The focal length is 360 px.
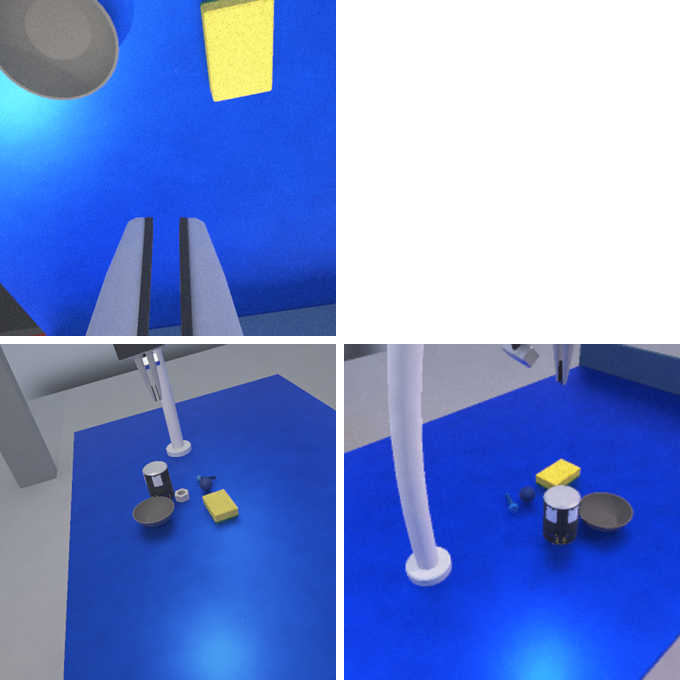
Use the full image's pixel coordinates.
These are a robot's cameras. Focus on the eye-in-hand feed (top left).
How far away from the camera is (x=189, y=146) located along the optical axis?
0.49m

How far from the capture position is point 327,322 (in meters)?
0.86

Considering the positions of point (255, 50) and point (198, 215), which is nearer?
point (255, 50)

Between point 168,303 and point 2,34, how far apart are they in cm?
64.9

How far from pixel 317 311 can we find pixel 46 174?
739 millimetres

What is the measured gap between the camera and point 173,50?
0.40m

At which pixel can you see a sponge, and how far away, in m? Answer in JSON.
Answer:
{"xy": [238, 46], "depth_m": 0.367}

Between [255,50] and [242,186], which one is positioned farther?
[242,186]

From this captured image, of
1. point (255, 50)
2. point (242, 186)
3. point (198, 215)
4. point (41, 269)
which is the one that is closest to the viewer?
point (255, 50)

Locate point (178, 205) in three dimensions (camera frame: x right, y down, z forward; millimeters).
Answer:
(17, 60, 579)

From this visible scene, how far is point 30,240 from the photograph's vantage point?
60.8 cm

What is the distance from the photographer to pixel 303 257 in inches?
28.47

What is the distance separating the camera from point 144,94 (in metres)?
0.43

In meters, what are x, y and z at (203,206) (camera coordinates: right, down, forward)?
(0.058, 0.062, 0.585)

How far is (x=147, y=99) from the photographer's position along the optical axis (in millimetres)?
436

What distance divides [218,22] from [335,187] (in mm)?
362

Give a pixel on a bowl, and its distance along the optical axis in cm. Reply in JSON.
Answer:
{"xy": [52, 45], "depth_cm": 37.7}

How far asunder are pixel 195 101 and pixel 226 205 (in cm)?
21.1

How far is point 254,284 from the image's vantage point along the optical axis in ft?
2.57
